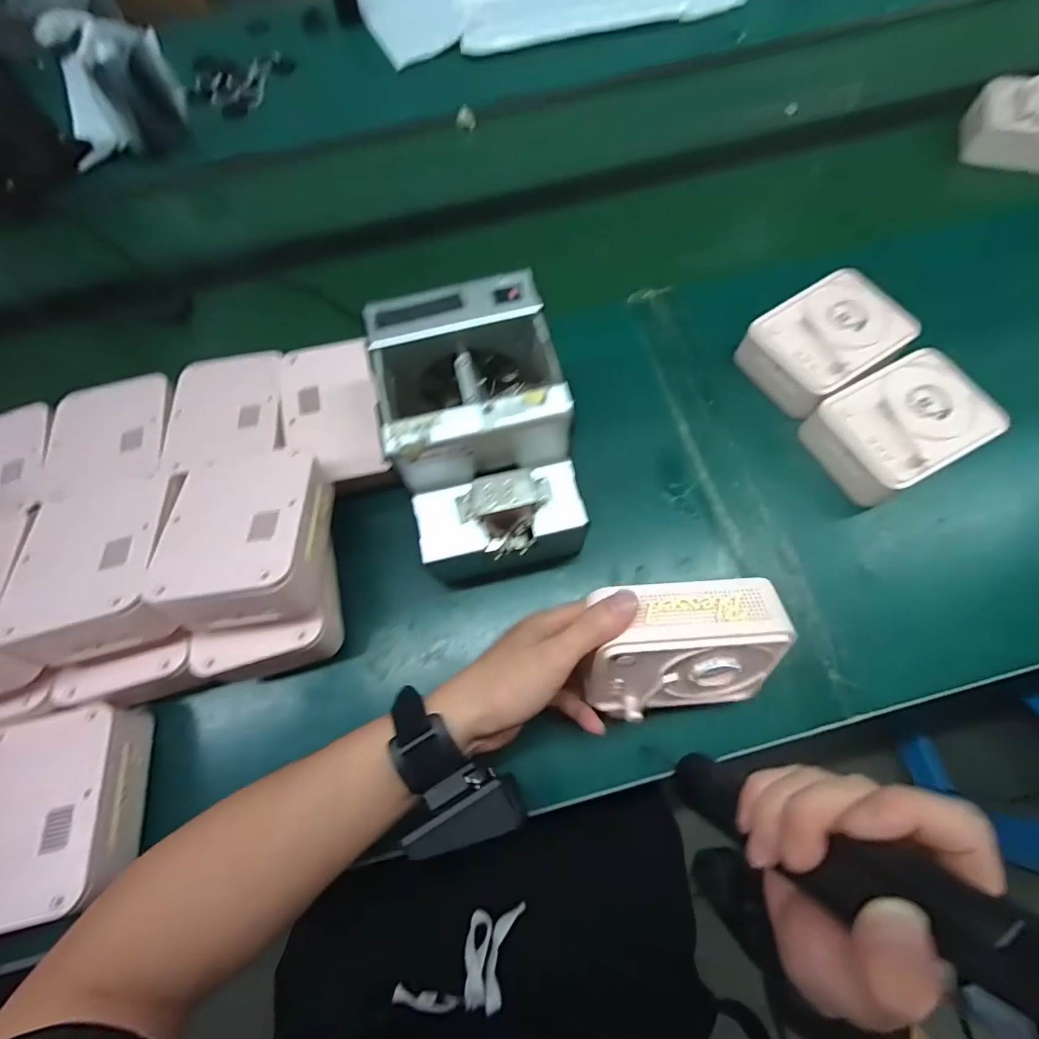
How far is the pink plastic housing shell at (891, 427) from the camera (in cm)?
43.3
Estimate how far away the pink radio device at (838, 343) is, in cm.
46.9
